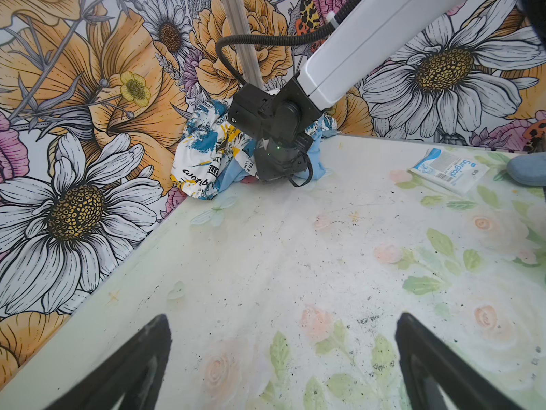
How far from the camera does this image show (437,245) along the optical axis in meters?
0.363

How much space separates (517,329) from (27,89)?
0.757 m

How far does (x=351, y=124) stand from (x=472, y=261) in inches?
18.32

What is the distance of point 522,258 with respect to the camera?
31.8 centimetres

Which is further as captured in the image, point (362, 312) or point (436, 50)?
point (436, 50)

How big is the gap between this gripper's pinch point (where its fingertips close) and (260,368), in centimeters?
27.9

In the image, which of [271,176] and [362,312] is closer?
[362,312]

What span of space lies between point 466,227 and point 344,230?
0.199 m

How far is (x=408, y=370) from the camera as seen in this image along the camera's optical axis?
9.0cm

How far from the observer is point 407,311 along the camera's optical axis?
12.46 inches

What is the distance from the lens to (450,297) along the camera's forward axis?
1.028 ft

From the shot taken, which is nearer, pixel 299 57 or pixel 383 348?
pixel 383 348

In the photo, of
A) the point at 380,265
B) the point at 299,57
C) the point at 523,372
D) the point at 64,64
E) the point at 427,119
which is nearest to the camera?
the point at 523,372

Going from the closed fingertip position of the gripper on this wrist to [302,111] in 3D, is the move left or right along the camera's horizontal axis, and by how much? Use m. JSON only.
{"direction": "right", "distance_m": 0.035}

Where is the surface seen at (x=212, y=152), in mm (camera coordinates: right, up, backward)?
(-151, 123, -584)

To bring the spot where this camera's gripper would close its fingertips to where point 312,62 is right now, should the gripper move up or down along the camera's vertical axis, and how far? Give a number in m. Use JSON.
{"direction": "up", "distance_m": 0.202}

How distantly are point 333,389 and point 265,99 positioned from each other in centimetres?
38.0

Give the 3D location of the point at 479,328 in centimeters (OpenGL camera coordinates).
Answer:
(26.4, -14.7, -28.3)

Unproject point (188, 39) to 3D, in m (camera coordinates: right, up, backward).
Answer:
(-0.201, 0.374, -0.557)

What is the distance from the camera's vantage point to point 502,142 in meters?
0.500

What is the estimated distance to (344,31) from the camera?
0.225 meters

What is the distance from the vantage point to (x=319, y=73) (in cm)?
26.1

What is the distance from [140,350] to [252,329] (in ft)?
1.030

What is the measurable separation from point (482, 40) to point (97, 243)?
856mm

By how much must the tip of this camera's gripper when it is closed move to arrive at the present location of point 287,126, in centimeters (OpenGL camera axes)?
(1.7, 15.0, -22.2)

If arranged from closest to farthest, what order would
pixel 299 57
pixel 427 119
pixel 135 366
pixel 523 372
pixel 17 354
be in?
pixel 135 366, pixel 523 372, pixel 17 354, pixel 427 119, pixel 299 57

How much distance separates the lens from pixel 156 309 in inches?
16.81
